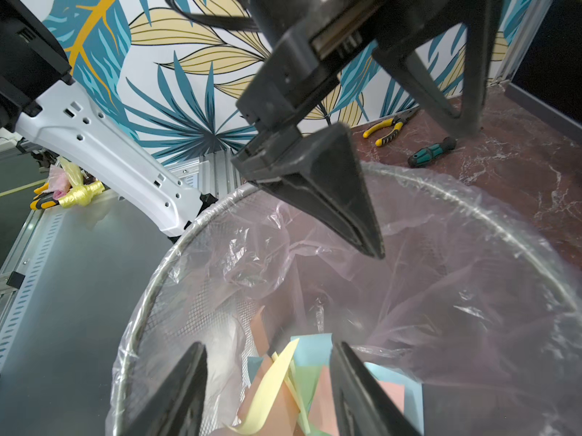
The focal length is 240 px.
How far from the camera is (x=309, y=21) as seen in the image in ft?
0.257

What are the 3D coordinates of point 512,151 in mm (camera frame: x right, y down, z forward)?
(424, -120, 516)

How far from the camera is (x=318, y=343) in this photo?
0.285m

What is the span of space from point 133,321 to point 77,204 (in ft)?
2.250

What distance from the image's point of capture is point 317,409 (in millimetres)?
227

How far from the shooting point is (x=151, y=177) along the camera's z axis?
0.284 metres

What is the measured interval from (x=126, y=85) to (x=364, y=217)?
0.591m

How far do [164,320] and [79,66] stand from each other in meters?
0.550

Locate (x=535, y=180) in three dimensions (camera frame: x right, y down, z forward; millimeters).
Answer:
(427, -63, 475)

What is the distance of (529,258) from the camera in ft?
0.451

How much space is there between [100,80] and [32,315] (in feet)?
1.556

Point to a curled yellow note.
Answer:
(275, 380)

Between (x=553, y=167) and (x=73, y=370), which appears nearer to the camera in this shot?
(x=73, y=370)

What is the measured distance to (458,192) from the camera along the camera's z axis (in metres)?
0.162

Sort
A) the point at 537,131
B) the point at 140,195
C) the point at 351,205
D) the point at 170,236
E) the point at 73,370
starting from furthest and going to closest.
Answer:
the point at 537,131, the point at 73,370, the point at 170,236, the point at 140,195, the point at 351,205

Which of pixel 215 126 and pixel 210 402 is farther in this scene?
pixel 215 126

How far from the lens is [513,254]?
0.143 meters

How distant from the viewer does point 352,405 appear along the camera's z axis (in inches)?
2.86
